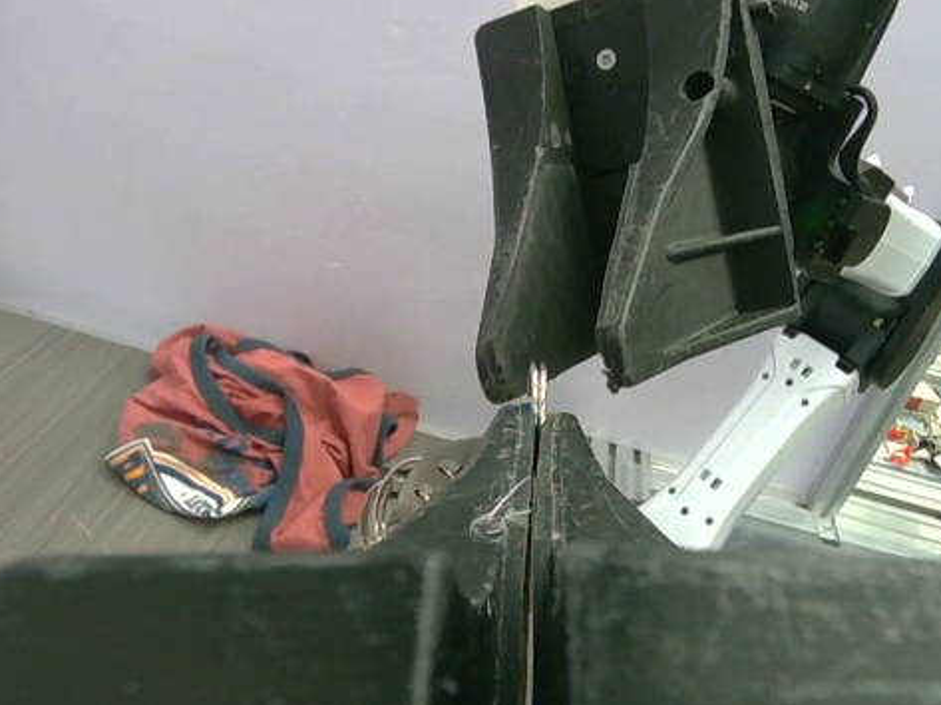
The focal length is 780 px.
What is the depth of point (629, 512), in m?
0.095
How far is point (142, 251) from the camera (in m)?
0.837
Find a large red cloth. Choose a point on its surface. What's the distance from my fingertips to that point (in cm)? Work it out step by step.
Where the fingertips would meet: pixel (529, 426), depth ≈ 14.9 cm
Large red cloth: pixel (237, 425), depth ≈ 70.8 cm
Forward = object depth − fingertip depth = 70.8 − 14.9 = 55.9 cm
Right of the fingertips ≈ -27.4 cm
Down from the fingertips ≈ 6.3 cm
Straight-line distance = √(forward² + right² + down²) = √(55.9² + (-27.4)² + 6.3²) = 62.6 cm
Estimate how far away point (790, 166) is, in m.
0.319
